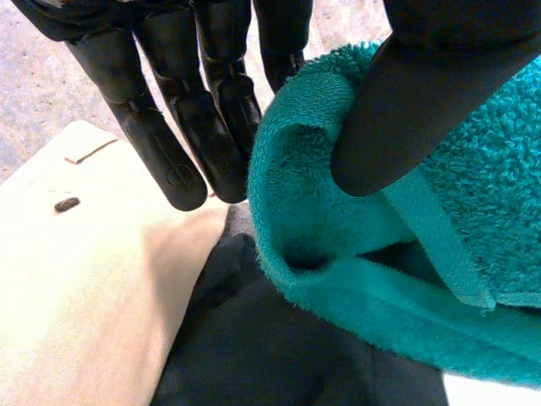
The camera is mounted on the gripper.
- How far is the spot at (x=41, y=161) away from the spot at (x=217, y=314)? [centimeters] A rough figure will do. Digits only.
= 24
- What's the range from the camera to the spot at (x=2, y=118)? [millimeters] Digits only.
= 443
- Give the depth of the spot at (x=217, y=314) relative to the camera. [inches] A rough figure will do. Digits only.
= 7
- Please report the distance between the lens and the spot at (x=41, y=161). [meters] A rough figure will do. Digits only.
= 0.29
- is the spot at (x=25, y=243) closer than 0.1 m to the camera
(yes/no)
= no
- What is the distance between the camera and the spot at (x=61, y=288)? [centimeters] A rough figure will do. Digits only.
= 15
